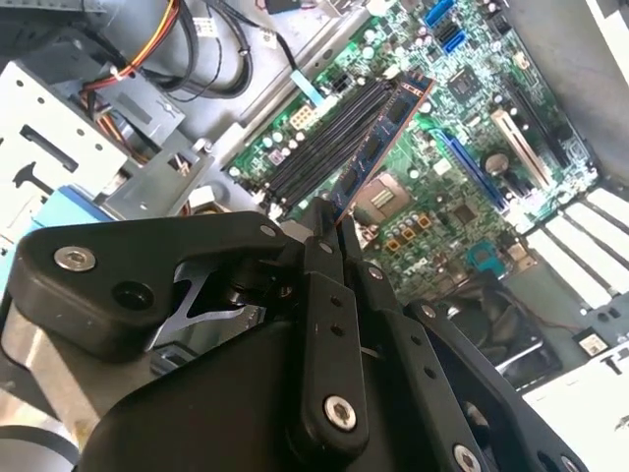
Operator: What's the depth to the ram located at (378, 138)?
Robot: approx. 0.144 m
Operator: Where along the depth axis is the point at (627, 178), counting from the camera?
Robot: approx. 0.316 m
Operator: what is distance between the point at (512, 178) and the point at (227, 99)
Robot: approx. 0.259 m
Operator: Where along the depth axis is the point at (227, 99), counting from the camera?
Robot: approx. 0.330 m
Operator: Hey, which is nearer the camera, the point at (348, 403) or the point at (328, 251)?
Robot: the point at (348, 403)
